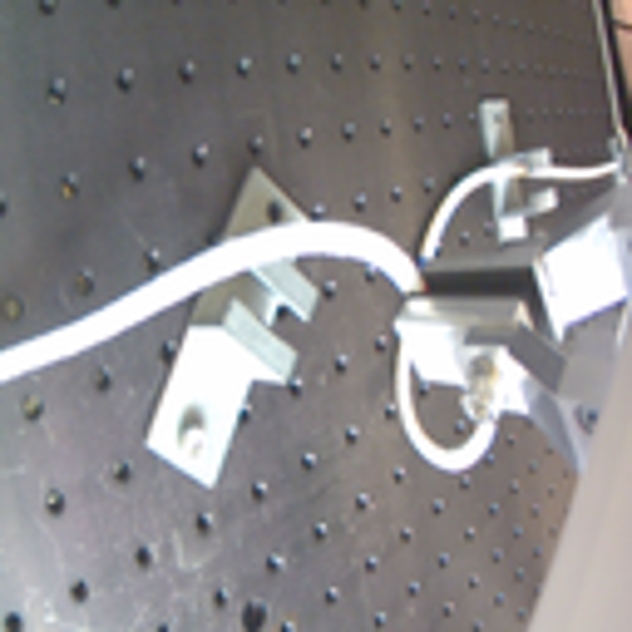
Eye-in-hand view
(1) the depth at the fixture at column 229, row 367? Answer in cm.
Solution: 17.7
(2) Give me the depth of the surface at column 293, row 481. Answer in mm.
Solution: 195
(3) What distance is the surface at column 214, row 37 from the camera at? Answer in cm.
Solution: 17.7
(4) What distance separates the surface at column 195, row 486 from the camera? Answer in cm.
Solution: 17.1
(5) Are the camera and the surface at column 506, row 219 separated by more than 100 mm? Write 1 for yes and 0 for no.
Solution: 1
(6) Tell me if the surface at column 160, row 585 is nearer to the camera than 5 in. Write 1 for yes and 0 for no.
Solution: 0
